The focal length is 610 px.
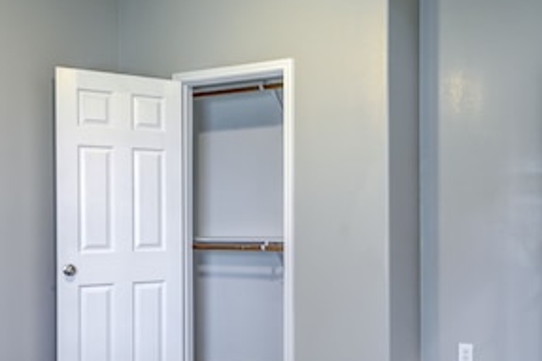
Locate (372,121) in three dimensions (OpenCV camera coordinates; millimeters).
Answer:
(518, -291, 3096)

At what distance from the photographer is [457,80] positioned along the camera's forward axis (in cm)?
355

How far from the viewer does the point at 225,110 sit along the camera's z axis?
4.38 meters

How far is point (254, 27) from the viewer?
3456 millimetres

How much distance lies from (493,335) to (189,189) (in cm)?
196

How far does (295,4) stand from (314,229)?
47.4 inches

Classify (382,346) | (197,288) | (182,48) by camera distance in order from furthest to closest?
(197,288) > (182,48) > (382,346)

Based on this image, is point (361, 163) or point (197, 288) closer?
point (361, 163)

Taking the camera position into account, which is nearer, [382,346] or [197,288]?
[382,346]

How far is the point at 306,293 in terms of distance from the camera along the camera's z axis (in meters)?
3.23

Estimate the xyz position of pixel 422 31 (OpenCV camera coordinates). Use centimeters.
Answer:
(90, -88, 366)

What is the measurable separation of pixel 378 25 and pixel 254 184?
155cm

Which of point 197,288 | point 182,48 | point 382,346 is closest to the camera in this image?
point 382,346

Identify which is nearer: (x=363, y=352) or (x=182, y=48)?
(x=363, y=352)

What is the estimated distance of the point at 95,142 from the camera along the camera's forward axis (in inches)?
134

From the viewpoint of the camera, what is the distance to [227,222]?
4.35 m

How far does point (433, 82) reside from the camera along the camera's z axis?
3.60 metres

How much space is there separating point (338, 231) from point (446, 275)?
0.80m

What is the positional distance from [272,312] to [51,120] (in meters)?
1.87

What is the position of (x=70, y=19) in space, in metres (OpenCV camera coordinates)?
(-1.13, -0.91, 3.63)

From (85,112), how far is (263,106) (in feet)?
4.24

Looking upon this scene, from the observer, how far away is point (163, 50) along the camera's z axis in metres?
3.76

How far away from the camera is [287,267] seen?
328 centimetres
